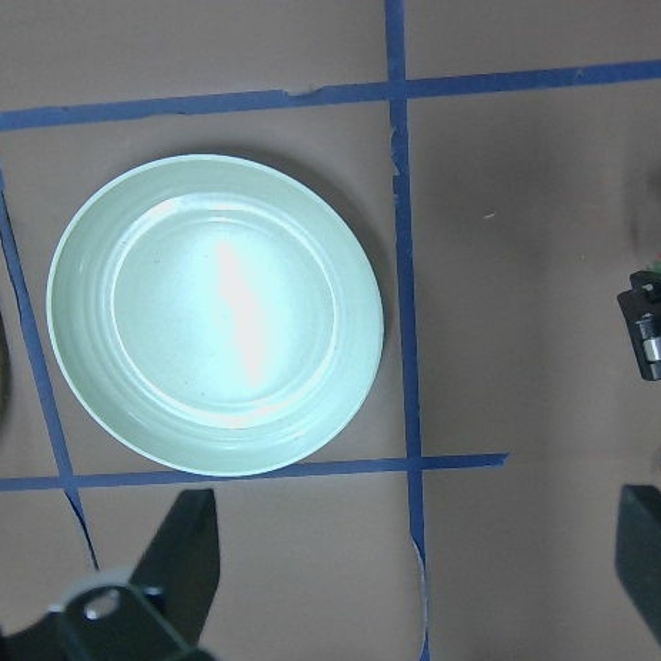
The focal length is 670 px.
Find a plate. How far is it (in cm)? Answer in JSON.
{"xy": [216, 307], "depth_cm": 40.7}
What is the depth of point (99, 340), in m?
0.408
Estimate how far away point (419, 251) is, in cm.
40.0
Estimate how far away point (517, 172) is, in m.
0.383
